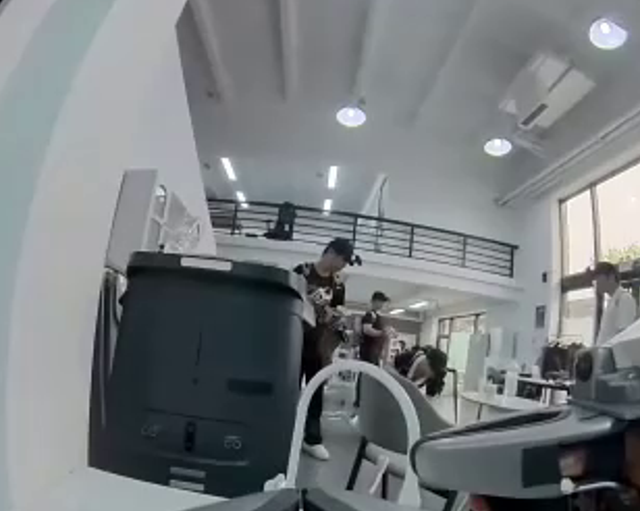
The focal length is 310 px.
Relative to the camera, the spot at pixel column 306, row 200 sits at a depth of 6.9m.
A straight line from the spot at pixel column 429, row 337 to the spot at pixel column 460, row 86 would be 5.2m long.
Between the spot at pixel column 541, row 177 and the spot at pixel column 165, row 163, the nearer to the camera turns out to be the spot at pixel column 165, row 163.
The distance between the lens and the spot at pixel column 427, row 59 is 5.0m.
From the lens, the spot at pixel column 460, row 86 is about 5.3m away.
